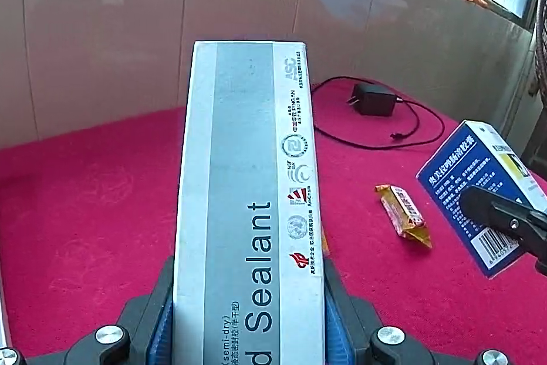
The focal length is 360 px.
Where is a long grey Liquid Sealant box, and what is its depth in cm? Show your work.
Position in the image: (250, 258)
Endpoints: (174, 290), (323, 290)
Size in pixels = 323 − 174 = 149 px
Real size ≈ 4.1 cm
Depth = focal length × real size ÷ size in pixels = 360 × 4.1 ÷ 149 = 9.9 cm
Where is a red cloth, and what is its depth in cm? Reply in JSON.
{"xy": [87, 204], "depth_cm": 31.6}
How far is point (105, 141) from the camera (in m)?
0.406
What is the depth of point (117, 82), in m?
0.421
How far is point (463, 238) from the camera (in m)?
0.191
